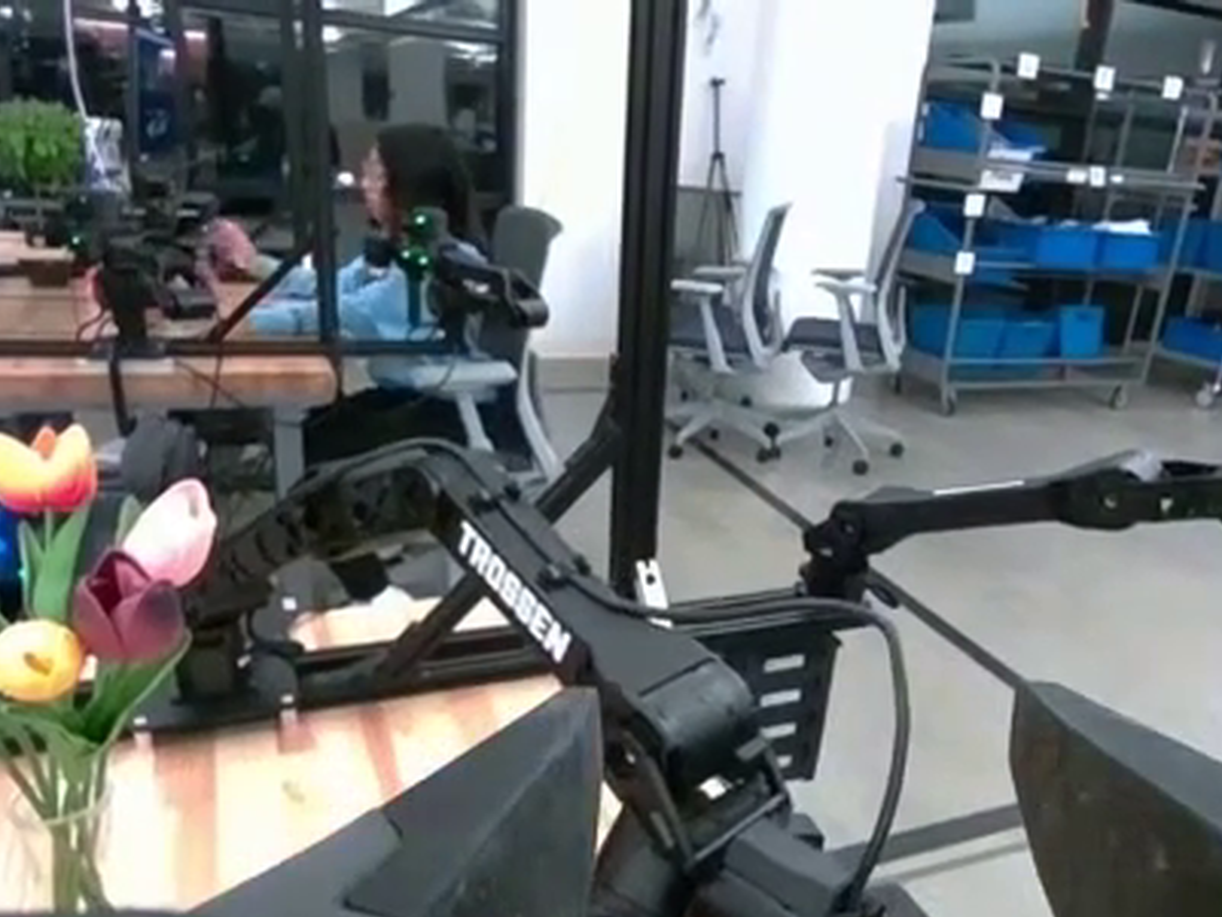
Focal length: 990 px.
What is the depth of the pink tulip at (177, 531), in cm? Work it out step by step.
True size: about 3.2 cm
Edges: (150, 504), (206, 560)
Size in the image = sqrt((206 - 150)^2 + (560 - 504)^2) = 79 px
Depth = focal length * true size / size in the image = 990 * 3.2 / 79 = 40.1 cm
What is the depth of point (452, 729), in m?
0.828
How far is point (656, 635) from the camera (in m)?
0.495
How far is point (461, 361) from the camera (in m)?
2.201
